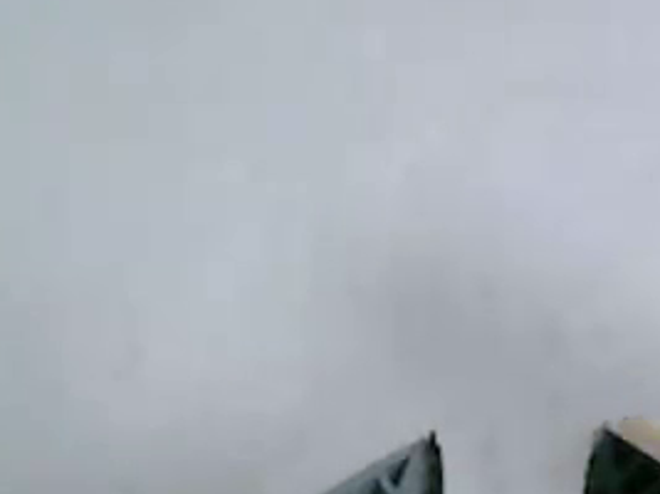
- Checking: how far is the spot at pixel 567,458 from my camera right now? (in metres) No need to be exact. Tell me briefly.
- It's roughly 0.21 m from the lens.
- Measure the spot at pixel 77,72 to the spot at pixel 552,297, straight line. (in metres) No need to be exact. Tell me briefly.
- Somewhere around 0.14 m.
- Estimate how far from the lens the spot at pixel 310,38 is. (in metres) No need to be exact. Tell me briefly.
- The spot at pixel 310,38 sits about 0.29 m away.
